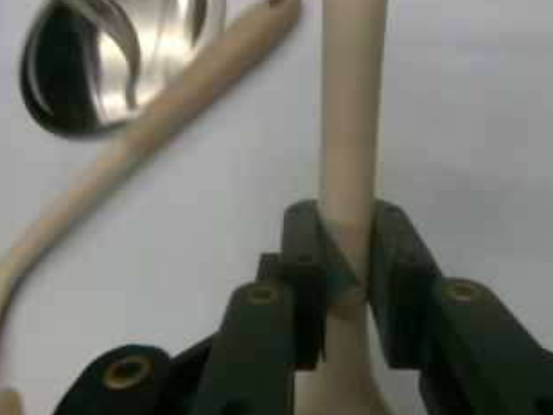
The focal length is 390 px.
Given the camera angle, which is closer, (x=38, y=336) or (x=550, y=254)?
(x=550, y=254)

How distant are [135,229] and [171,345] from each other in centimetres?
6.3

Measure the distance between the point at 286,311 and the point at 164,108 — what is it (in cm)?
15.9

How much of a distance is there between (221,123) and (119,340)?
119 mm

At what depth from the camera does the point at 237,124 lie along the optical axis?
20.1 centimetres

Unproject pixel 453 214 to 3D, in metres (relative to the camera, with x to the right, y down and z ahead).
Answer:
(0.071, 0.003, 0.151)

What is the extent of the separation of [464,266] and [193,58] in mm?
174

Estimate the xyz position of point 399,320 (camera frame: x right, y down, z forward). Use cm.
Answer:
(2.5, 2.2, 7.6)

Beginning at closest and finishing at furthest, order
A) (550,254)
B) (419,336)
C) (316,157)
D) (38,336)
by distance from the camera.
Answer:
(419,336), (550,254), (316,157), (38,336)

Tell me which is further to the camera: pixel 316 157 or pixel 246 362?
pixel 316 157

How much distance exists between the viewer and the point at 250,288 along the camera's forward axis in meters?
0.07

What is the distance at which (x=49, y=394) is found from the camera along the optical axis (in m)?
0.20

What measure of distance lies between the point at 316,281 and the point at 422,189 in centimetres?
10.0

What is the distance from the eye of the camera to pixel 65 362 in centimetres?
20.4

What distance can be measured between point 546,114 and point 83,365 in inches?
9.39

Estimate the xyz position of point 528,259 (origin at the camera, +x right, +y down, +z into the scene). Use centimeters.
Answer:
(9.3, 1.9, 13.7)

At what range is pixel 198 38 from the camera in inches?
8.69

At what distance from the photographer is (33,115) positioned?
25.7cm

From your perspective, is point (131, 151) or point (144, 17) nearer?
point (131, 151)

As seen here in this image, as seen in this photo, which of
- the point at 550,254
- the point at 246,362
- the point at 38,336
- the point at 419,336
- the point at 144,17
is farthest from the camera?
the point at 144,17

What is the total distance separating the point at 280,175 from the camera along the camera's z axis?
0.19 metres

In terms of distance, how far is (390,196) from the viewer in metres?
0.16

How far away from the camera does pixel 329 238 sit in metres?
0.09
